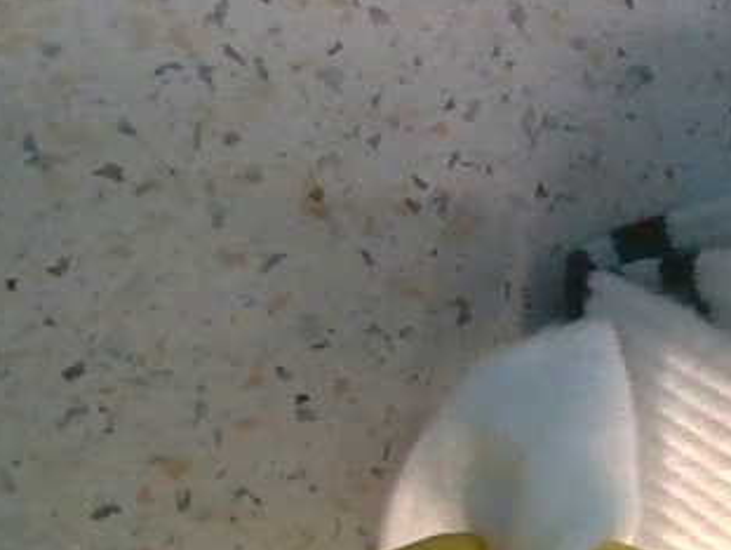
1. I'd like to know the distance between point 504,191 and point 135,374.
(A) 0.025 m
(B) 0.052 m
(B)
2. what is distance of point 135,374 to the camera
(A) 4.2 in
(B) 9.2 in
(A)
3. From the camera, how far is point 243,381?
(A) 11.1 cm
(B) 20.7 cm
(A)
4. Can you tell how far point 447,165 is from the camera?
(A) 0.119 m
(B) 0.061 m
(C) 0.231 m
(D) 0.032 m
(A)
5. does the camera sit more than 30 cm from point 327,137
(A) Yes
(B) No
(B)
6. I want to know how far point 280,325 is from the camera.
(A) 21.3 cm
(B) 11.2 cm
(B)
